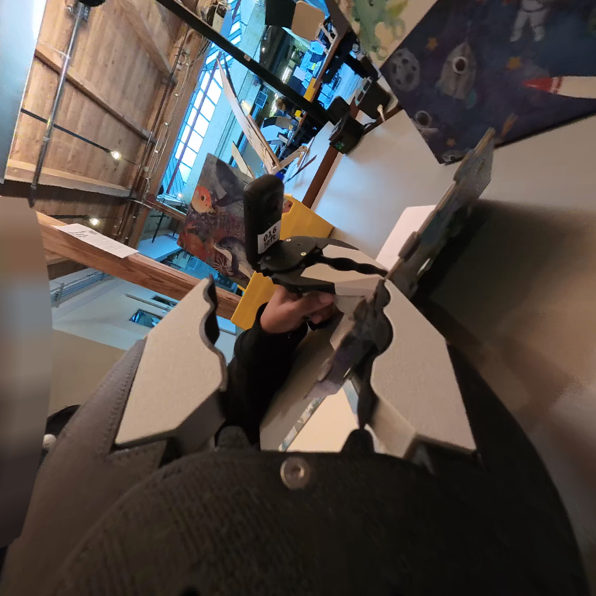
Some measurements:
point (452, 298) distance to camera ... 19 cm.
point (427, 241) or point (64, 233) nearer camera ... Point (427, 241).
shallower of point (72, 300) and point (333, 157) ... Point (333, 157).
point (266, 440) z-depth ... 38 cm.
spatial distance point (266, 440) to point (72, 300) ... 542 cm.
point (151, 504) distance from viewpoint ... 5 cm.
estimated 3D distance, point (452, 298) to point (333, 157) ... 68 cm.
